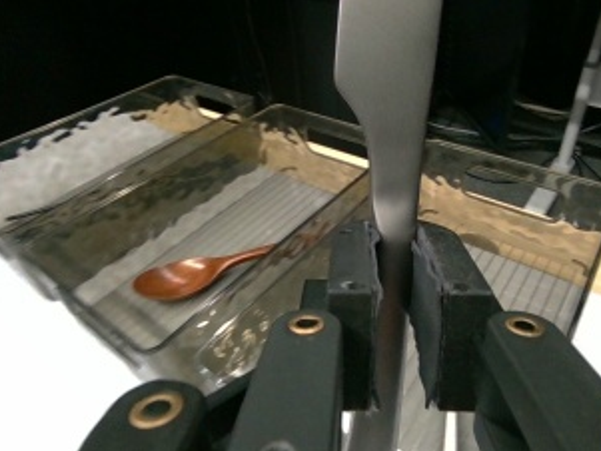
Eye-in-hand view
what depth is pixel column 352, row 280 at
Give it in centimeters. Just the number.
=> 7.7
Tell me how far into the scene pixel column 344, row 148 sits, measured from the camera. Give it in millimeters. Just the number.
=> 419
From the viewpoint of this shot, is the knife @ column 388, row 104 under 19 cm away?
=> yes
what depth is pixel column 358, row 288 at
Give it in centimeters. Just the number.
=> 7.6
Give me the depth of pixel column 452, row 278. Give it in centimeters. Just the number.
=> 7.4
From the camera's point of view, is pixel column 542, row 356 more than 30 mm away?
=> yes
